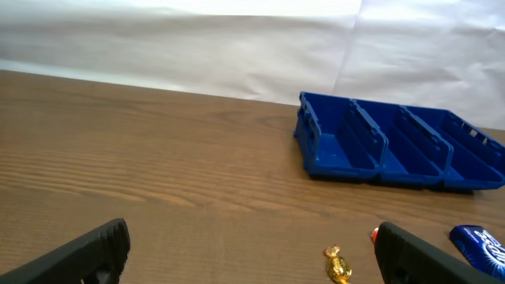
> How far must the fingertips go to be at the blue candy pack? No need to be exact.
~0.33 m
> Is the gold-wrapped candy still farther away than 0.059 m along the line the tool tip is pointing?
yes
> Quick one: in the hand's frame, is the gold-wrapped candy up or down from the tool line, and how far? No need to be exact.
down 0.16 m
> Align with the gold-wrapped candy: left or right?
right
